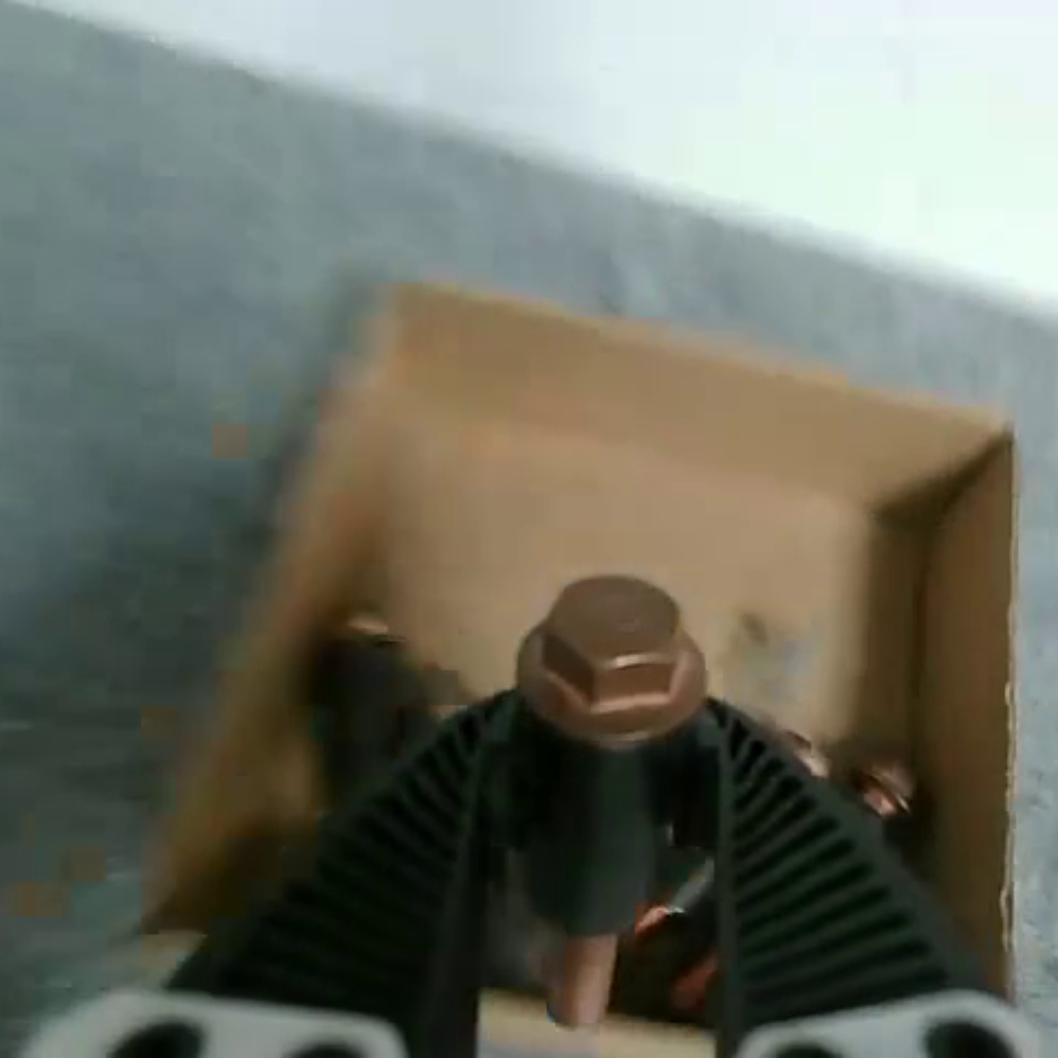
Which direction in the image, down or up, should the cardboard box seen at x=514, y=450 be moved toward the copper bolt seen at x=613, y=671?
down
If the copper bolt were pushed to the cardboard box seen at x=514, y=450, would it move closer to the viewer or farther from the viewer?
farther
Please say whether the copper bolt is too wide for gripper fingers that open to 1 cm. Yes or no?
Yes
